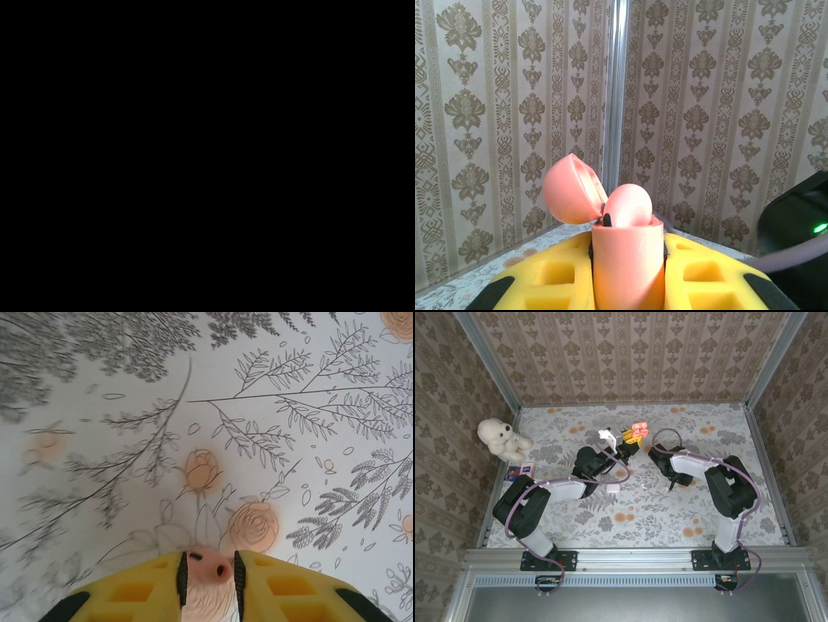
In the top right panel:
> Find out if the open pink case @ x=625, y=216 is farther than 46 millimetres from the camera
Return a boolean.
true
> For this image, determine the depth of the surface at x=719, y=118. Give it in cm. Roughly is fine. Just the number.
63
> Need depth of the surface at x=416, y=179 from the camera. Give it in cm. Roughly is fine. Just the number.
40
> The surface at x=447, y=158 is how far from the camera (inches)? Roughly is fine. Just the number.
17
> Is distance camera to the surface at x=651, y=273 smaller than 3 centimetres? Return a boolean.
false
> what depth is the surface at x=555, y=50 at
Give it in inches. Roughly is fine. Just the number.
23
